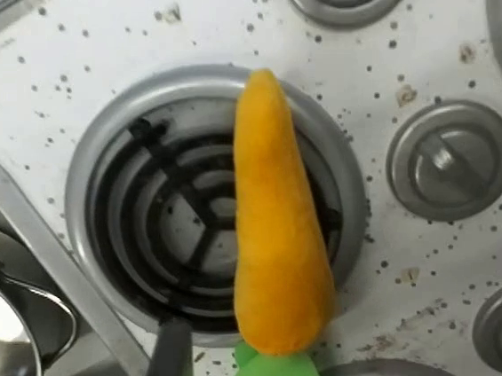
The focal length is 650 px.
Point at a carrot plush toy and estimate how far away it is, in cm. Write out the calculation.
Location: (283, 279)
Edges: (237, 236), (322, 237)
Span in the image = √((322 - 237)² + (237 - 236)²) = 85 px
True span ≈ 3.4 cm
Depth = focal length × true span / span in the image = 650 × 3.4 / 85 = 26.0 cm
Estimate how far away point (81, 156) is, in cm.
28.9
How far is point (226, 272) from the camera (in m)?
0.310
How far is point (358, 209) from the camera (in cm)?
28.8
